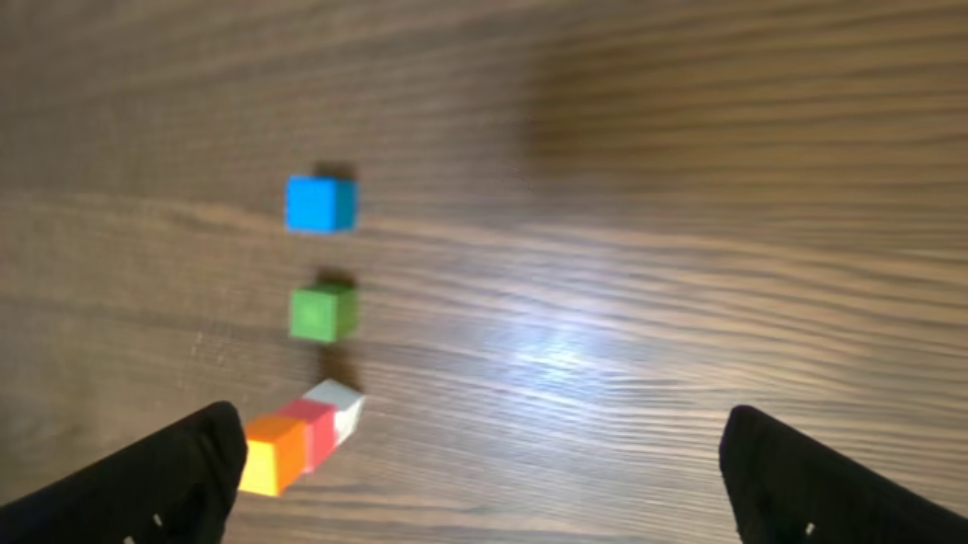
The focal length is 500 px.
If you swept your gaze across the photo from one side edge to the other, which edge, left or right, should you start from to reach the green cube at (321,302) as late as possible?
right
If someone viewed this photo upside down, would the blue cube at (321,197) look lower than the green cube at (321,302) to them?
yes
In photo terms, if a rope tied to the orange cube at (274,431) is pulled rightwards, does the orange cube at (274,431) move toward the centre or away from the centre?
toward the centre
